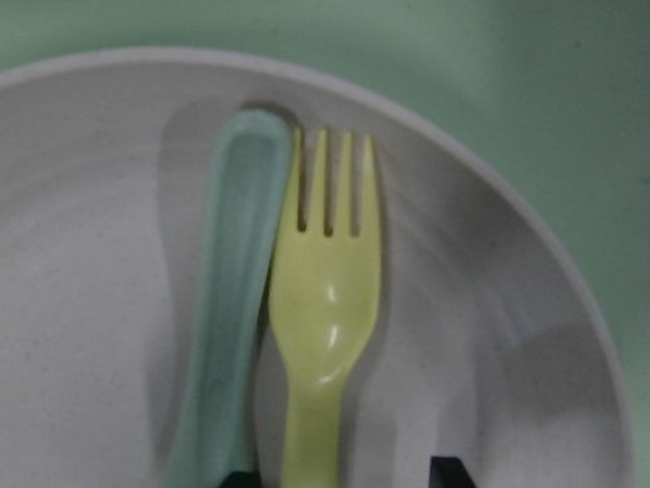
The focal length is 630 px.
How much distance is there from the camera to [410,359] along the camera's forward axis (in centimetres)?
15.7

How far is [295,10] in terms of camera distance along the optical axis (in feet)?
0.471

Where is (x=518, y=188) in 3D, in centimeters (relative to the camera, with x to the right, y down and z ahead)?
(4.7, -1.3, 15.7)

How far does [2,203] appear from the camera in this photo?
13.5cm

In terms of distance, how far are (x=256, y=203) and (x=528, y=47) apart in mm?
74

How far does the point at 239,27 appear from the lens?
0.143 meters

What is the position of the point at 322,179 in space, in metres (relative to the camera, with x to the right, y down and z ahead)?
(-0.001, -0.014, 0.138)

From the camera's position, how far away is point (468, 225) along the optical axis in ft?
0.458

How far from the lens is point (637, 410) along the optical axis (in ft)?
0.561

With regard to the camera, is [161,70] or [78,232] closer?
[161,70]

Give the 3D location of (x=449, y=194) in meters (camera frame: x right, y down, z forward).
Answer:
(0.026, -0.010, 0.136)

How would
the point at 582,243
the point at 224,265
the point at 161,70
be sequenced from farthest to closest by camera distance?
the point at 582,243
the point at 224,265
the point at 161,70

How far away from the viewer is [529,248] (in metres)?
0.133

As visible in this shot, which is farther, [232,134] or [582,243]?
[582,243]

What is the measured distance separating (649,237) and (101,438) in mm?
145

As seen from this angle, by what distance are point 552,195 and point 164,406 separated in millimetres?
108

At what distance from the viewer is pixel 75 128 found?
0.425 feet

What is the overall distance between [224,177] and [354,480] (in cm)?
8.5

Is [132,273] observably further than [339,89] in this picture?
Yes

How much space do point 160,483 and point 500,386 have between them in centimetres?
8.8

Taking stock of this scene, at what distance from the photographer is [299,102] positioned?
0.127 metres

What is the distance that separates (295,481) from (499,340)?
0.059 m

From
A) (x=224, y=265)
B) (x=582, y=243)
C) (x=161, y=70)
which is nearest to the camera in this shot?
(x=161, y=70)
